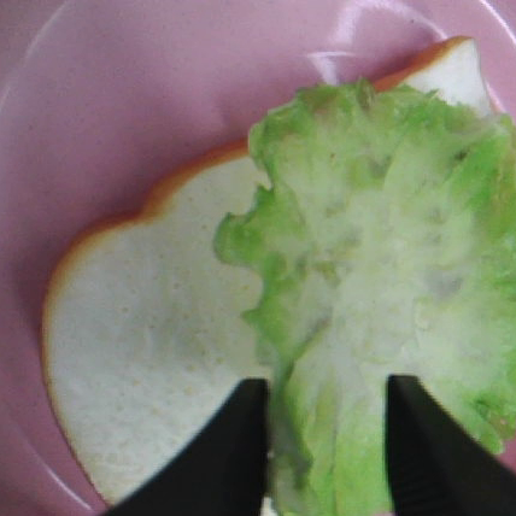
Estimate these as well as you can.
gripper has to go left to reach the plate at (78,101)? Yes.
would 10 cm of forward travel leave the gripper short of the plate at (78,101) No.
